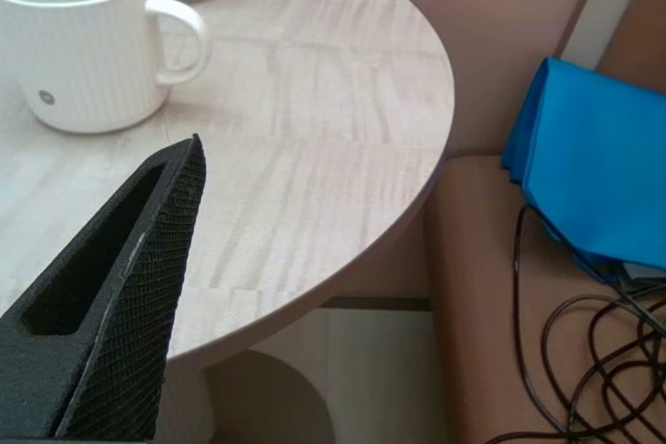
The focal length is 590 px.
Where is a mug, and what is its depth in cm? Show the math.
Pixel: (78, 35)
Opposite edges: (6, 59), (185, 3)
Apparent size = sqrt((185 - 6)**2 + (59 - 3)**2) = 188 px
Actual size ~ 10.9 cm
Depth = focal length * actual size / apparent size = 590 * 10.9 / 188 = 34.2 cm
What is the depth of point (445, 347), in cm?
68.0
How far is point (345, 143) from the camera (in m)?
0.401
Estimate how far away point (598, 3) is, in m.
0.750
